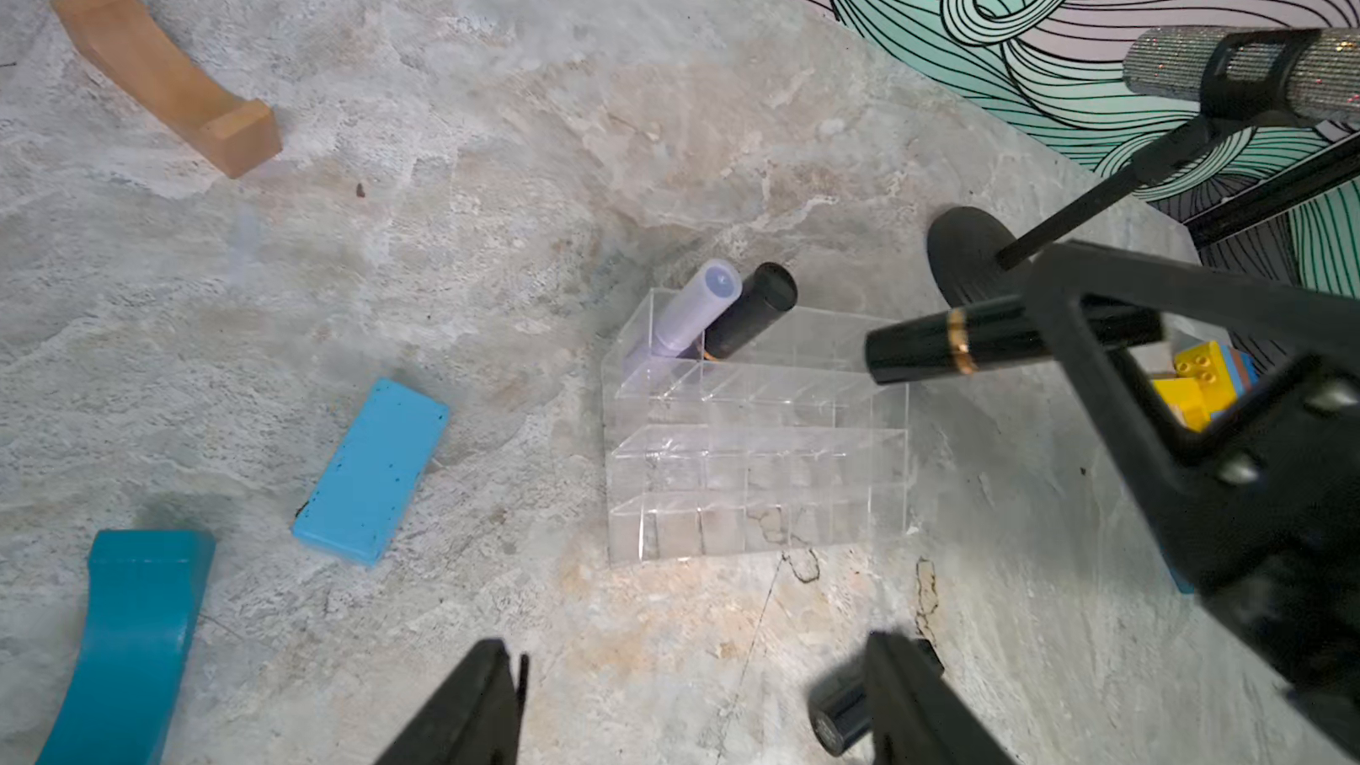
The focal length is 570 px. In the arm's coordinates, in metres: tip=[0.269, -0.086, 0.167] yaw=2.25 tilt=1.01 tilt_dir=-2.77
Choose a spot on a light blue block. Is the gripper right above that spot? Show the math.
Light blue block: pixel (351, 514)
Spot straight below the gripper: (517, 659)
Offset right in the image ≈ -0.067 m
Offset up in the image ≈ 0.041 m
Image right, in the arm's axes = (cos(yaw), sin(yaw)) = (cos(2.25), sin(2.25)) = (-0.628, 0.778)
Image up, in the arm's axes = (-sin(yaw), cos(yaw)) = (-0.778, -0.628)
Move = offset right * image right + offset up * image up = -0.067 * (-0.628, 0.778) + 0.041 * (-0.778, -0.628) = (0.010, -0.078) m
New position = tip + move = (0.269, -0.086) + (0.010, -0.078) = (0.279, -0.164) m
Distance to move = sqrt(0.010^2 + (-0.078)^2) = 0.079 m
Lined up (within 0.02 m)? 0.079 >= 0.02, so no
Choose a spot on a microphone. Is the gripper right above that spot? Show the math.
Microphone: pixel (1356, 82)
Spot straight below the gripper: (517, 659)
Offset right in the image ≈ 0.314 m
Offset up in the image ≈ 0.222 m
Image right, in the arm's axes = (cos(yaw), sin(yaw)) = (cos(2.25), sin(2.25)) = (-0.628, 0.778)
Image up, in the arm's axes = (-sin(yaw), cos(yaw)) = (-0.778, -0.628)
Move = offset right * image right + offset up * image up = 0.314 * (-0.628, 0.778) + 0.222 * (-0.778, -0.628) = (-0.370, 0.105) m
New position = tip + move = (0.269, -0.086) + (-0.370, 0.105) = (-0.101, 0.019) m
Distance to move = sqrt((-0.370)^2 + 0.105^2) = 0.385 m
Lined up (within 0.02 m)? 0.385 >= 0.02, so no
